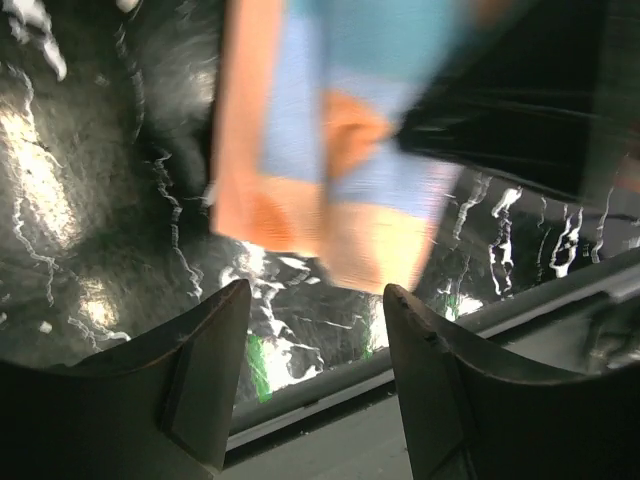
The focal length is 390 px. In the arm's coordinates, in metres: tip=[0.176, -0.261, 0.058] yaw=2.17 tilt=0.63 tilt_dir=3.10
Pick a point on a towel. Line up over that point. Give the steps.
Towel: at (323, 75)
Spot straight below the gripper: (277, 249)
Error right in the picture ≈ 0.009 m
Error up in the picture ≈ 0.077 m
Picture right, in the arm's axes = (cos(yaw), sin(yaw)) = (cos(2.17), sin(2.17)) = (-0.564, 0.826)
Picture up, in the arm's axes = (-sin(yaw), cos(yaw)) = (-0.826, -0.564)
Move = error right × picture right + error up × picture up = 0.009 × (-0.564, 0.826) + 0.077 × (-0.826, -0.564) = (-0.069, -0.036) m
Goal = tip + move = (0.176, -0.261) + (-0.069, -0.036) = (0.107, -0.297) m
Length of the move = √((-0.069)² + (-0.036)²) = 0.078 m
Lined up to begin with (within 0.02 m)? 0.078 ≥ 0.02, so no
